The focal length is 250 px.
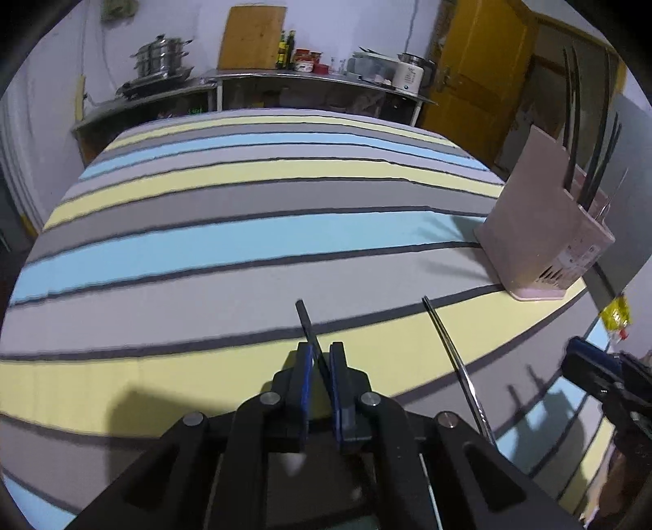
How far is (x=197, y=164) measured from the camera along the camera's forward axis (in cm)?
23.0

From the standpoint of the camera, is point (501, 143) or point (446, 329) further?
point (501, 143)

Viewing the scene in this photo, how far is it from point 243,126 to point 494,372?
431mm

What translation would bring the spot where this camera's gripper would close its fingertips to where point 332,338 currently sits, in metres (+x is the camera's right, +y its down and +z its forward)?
(0.005, -0.005, 0.006)

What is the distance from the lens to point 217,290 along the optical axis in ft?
0.467

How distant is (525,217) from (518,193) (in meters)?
0.025

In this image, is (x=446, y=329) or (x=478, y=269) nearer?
(x=446, y=329)

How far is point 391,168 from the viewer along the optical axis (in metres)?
0.284

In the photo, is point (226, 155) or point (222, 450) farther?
point (226, 155)

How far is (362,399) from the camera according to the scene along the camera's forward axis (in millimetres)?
76

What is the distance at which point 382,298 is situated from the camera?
15.8 cm

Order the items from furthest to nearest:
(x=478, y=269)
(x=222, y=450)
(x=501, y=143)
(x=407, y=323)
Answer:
1. (x=501, y=143)
2. (x=478, y=269)
3. (x=407, y=323)
4. (x=222, y=450)

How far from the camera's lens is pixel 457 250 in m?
0.204

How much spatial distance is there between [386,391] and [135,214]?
0.788 feet

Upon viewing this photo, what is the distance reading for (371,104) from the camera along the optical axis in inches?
47.73

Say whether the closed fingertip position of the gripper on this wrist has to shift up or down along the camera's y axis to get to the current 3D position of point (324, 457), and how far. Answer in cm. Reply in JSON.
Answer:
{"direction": "down", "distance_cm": 4.6}

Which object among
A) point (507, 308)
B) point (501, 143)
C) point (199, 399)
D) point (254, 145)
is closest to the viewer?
point (199, 399)

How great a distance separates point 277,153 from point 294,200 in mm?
105

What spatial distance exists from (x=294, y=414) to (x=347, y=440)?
0.064 feet

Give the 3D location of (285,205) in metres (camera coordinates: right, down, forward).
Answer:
(-0.032, -0.066, 0.201)

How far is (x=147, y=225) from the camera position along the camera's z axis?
16.5cm

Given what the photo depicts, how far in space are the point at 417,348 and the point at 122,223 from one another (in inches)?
9.90

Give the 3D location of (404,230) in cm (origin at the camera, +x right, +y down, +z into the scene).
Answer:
(7.0, -4.7, 20.6)

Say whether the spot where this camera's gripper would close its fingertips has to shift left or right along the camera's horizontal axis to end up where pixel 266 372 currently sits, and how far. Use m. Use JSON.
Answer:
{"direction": "left", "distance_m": 0.028}

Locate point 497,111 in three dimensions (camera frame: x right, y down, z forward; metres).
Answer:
(1.267, -1.260, 1.149)

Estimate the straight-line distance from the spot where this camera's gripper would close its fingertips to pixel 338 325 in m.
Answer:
0.019

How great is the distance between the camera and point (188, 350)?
117mm
